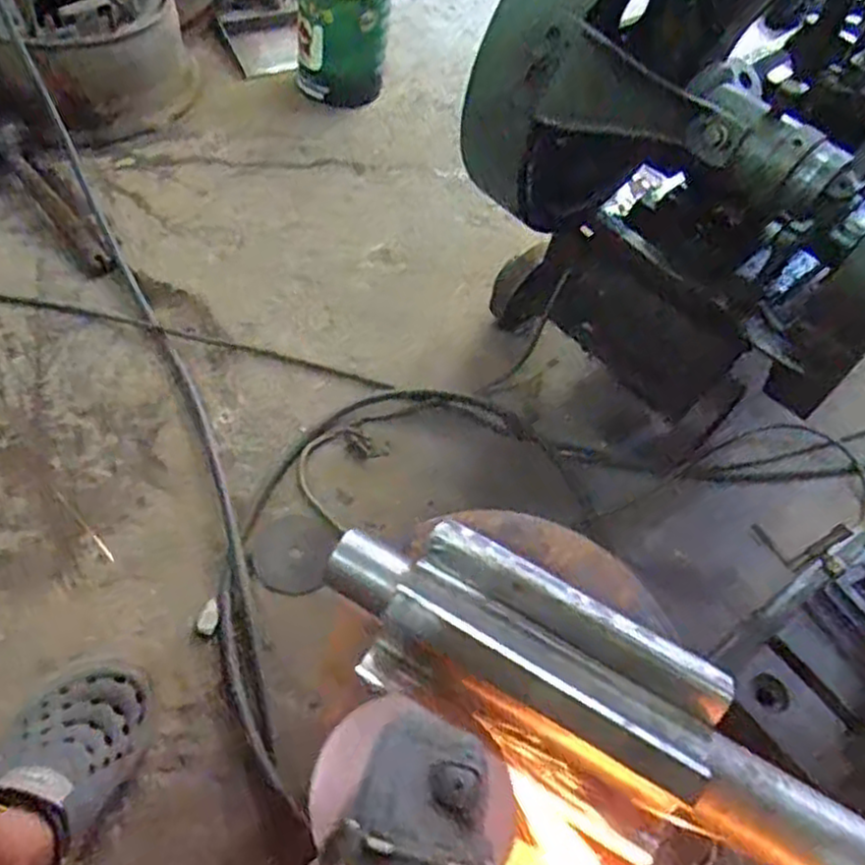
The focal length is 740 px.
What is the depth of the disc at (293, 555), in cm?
83.3
